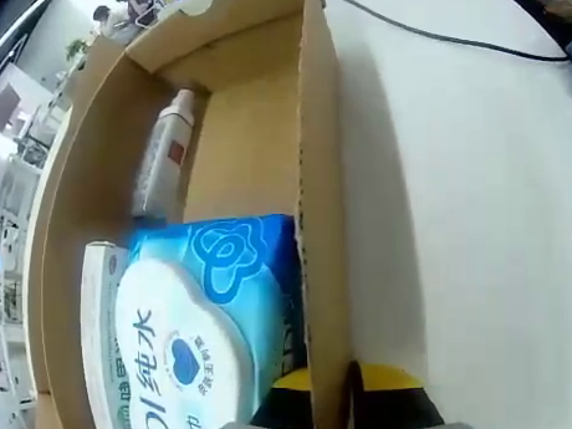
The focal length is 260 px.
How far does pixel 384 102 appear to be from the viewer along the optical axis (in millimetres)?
153

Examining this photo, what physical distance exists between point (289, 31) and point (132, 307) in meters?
0.191

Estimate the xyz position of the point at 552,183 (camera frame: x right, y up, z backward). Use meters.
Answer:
(0.154, 0.026, -0.095)

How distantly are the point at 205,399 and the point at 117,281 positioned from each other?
0.275 feet

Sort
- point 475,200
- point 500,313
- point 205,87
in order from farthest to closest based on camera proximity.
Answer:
point 205,87, point 475,200, point 500,313

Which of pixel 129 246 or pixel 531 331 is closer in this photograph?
pixel 531 331

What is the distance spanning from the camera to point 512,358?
79mm

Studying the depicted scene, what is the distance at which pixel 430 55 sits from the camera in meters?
0.155

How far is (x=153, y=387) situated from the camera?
8.0 centimetres

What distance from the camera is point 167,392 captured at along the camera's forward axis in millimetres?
77

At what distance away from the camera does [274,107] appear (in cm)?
18.4

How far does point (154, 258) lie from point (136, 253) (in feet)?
0.065

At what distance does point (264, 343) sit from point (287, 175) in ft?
0.338

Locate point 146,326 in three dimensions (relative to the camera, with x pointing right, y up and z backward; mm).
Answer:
(-60, -42, -89)

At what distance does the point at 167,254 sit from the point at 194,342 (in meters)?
0.043

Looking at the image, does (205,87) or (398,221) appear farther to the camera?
(205,87)

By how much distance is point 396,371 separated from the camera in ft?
0.272

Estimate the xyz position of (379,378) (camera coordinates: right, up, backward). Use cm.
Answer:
(3.3, -6.2, -8.0)

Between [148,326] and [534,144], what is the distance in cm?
22.9

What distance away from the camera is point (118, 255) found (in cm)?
12.1

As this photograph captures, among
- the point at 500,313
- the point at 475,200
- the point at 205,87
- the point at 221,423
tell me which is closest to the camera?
the point at 221,423

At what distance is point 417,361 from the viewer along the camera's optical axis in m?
0.100

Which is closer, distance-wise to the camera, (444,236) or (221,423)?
(221,423)
